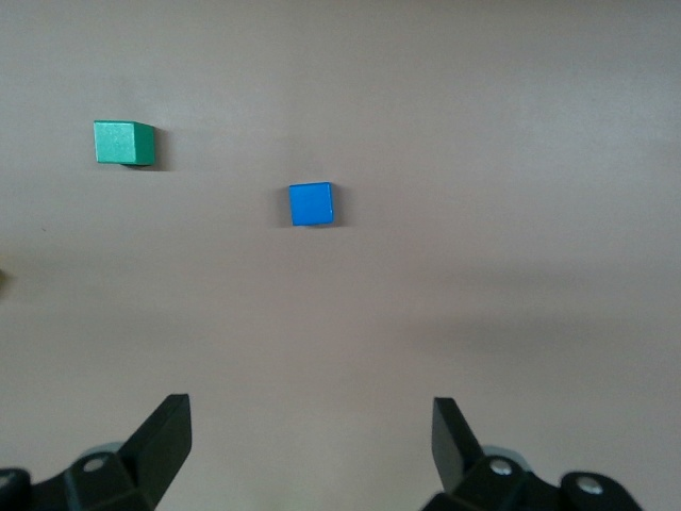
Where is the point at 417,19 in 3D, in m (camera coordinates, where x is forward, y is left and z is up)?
(0.507, -0.092, 0.295)

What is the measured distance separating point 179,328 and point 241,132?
28.7 cm

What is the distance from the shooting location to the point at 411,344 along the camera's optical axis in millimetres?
587

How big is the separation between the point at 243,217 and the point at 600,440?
0.619 meters

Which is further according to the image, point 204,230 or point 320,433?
point 320,433

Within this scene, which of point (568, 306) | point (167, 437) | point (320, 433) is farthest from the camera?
point (320, 433)

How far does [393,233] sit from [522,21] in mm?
308

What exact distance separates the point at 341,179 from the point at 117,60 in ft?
1.053

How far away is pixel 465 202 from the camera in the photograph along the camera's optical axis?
1.801 feet

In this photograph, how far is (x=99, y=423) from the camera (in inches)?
24.21

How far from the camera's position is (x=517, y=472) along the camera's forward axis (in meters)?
0.102

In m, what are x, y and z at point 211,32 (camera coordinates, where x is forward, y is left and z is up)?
(0.511, 0.165, 0.281)

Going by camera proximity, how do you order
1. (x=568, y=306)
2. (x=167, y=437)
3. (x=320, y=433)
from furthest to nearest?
(x=320, y=433) > (x=568, y=306) > (x=167, y=437)

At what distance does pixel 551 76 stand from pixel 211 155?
44.9cm

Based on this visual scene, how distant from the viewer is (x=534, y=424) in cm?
60.9

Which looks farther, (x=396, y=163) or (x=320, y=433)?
(x=320, y=433)

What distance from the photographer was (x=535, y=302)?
57.4cm

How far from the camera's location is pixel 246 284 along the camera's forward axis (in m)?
0.573

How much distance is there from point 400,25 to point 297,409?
541 millimetres

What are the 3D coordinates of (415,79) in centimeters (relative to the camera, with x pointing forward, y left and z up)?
(52.0, -9.2, 22.6)

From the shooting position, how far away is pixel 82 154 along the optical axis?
0.541 m

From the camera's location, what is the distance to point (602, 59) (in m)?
0.514

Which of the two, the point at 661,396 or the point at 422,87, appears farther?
the point at 661,396
